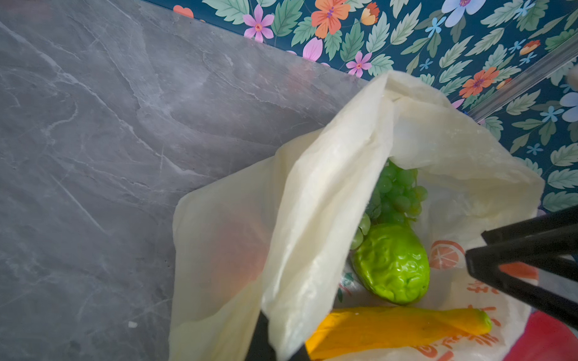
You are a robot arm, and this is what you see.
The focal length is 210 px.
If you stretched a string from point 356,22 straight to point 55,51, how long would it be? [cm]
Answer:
I'd say 46.3 cm.
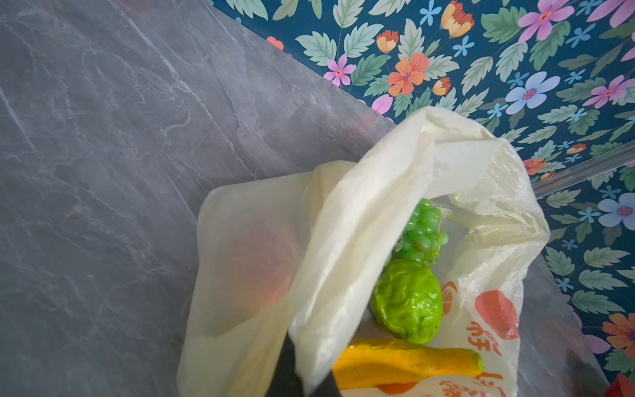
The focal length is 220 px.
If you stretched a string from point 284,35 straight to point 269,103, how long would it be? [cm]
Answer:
I'd say 18.0 cm.
